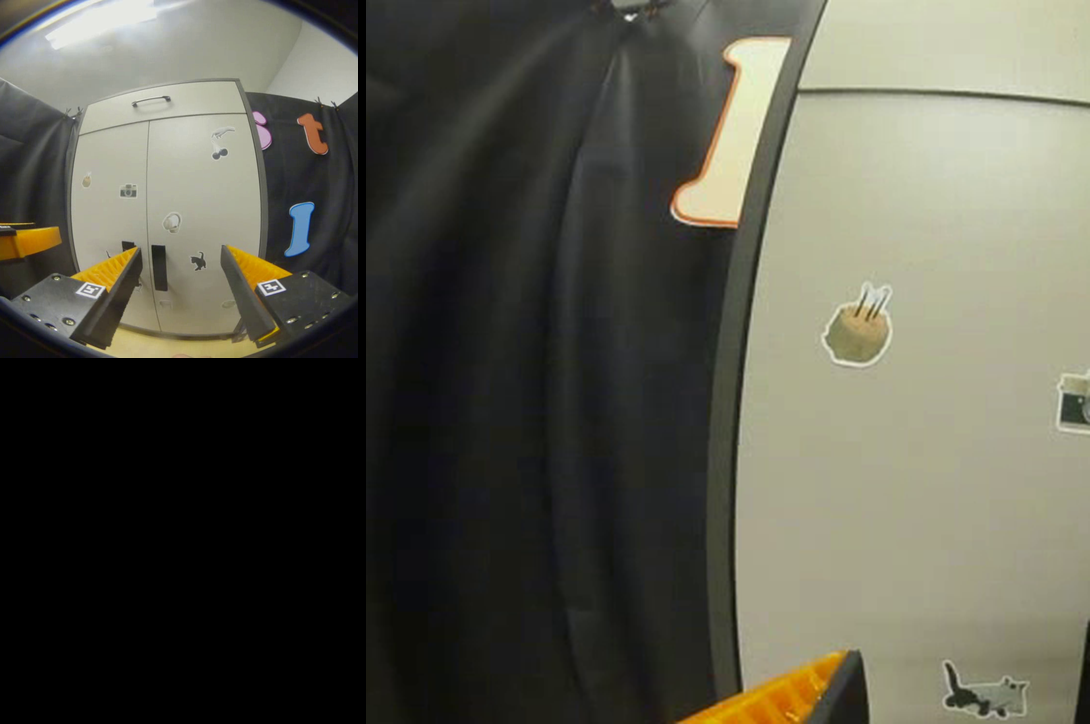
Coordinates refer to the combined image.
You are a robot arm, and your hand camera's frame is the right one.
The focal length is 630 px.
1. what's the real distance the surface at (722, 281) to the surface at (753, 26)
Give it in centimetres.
46.0 centimetres
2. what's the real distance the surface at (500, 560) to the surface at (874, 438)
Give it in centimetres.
54.8 centimetres
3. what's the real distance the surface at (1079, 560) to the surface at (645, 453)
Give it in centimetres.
60.2 centimetres
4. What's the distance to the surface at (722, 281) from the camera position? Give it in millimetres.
788 millimetres
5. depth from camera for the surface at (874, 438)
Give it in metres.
0.329 metres
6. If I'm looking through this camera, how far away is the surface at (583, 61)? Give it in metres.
0.833 metres
